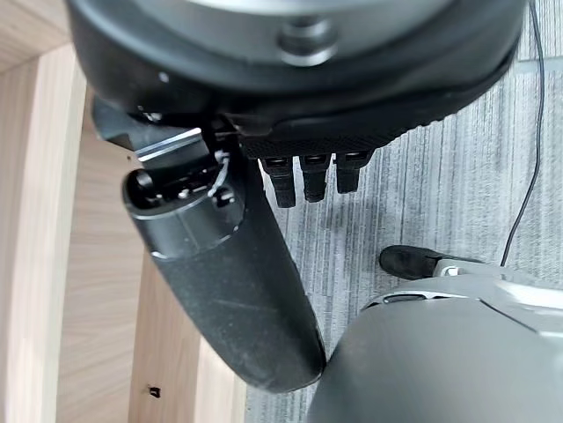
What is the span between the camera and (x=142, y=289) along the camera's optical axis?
2.315ft

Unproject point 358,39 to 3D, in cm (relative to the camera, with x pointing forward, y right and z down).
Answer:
(4.1, 1.2, -2.8)

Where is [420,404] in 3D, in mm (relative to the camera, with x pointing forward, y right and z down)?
(61, 32, 42)

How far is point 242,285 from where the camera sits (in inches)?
2.81

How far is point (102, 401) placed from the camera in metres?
0.635

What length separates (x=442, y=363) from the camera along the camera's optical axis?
6.7cm

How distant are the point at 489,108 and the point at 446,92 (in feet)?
1.981

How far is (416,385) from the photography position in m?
0.069

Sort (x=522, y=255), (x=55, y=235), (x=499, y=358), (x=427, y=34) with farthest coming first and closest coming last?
(x=522, y=255)
(x=55, y=235)
(x=499, y=358)
(x=427, y=34)

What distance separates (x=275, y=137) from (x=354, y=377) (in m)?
0.089

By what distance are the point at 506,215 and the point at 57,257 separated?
68.4cm

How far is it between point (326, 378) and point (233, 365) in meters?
0.044

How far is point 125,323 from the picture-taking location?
2.225 ft

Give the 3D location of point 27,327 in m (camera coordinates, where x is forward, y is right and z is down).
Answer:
(0.311, -0.296, 0.125)

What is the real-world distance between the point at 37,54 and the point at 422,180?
62.7 centimetres

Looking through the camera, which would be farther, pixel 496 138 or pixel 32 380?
pixel 496 138

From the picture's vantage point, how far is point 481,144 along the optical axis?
1.644 feet

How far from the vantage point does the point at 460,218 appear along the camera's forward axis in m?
0.508

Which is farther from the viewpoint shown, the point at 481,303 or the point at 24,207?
the point at 24,207

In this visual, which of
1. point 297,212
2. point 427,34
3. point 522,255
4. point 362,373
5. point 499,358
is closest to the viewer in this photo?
point 427,34

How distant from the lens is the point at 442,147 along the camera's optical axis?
52.6 centimetres

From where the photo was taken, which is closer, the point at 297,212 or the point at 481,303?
the point at 481,303

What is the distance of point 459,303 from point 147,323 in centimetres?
74.0
